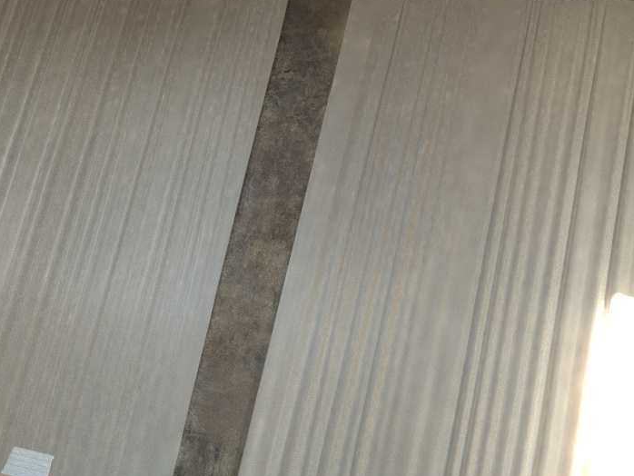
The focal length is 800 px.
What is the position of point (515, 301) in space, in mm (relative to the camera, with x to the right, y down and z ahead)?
(2540, 818, 10365)

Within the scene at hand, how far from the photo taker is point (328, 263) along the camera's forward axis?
11.0 meters

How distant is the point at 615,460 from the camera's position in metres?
9.56

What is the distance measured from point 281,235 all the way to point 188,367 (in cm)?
226

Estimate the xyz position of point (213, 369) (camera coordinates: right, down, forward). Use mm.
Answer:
(-1408, 1793, 10753)

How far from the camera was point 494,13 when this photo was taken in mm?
11811

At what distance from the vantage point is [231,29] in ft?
40.6

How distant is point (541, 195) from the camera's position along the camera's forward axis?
35.4 feet

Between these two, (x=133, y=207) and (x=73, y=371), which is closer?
(x=73, y=371)

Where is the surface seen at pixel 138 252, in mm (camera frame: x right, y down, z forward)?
(-2551, 200, 11308)

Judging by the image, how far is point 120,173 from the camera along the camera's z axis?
38.7 feet

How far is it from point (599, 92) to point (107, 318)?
7.39 metres

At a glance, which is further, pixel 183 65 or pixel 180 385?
pixel 183 65

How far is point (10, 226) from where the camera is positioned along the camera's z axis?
1175 centimetres

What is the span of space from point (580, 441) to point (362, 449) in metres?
2.63

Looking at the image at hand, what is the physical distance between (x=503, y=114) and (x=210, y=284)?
465 cm

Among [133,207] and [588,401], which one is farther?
[133,207]

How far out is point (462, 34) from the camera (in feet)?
38.6

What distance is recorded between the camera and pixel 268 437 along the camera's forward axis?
1017 cm

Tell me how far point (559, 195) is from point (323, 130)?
3.33 metres

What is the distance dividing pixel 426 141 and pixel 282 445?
4.58 meters

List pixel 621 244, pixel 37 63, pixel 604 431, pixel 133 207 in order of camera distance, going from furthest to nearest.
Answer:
1. pixel 37 63
2. pixel 133 207
3. pixel 621 244
4. pixel 604 431

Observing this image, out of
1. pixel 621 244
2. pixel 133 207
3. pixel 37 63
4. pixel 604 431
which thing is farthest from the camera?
pixel 37 63
